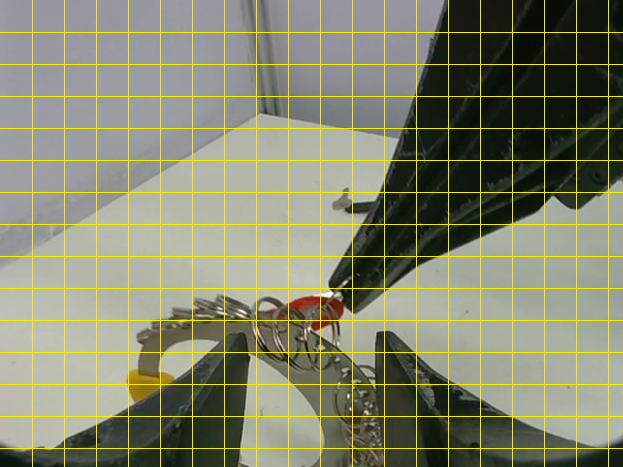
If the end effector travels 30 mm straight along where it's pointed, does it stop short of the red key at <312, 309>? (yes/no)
No
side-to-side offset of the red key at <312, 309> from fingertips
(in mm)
1 to the right
